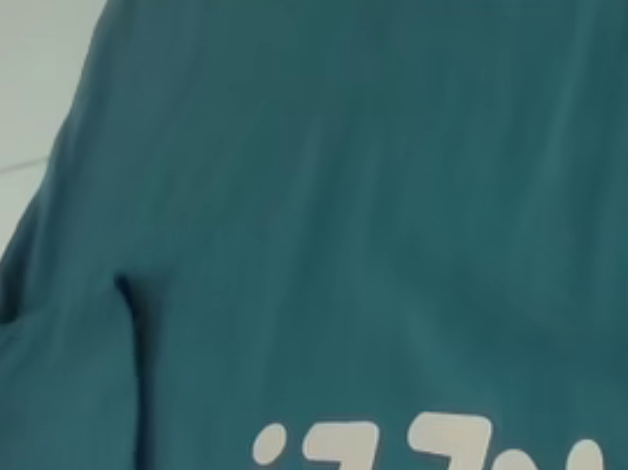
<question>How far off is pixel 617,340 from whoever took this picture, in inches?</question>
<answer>Depth: 14.6 in.</answer>
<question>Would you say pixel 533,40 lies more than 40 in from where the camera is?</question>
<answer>No.</answer>
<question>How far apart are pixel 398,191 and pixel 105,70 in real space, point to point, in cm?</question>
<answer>Looks like 21.3 cm.</answer>
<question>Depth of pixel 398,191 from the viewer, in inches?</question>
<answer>That's 18.1 in.</answer>
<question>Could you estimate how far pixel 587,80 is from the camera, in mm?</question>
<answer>Looks like 422 mm.</answer>
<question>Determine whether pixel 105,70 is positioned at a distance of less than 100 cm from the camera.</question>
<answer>Yes.</answer>
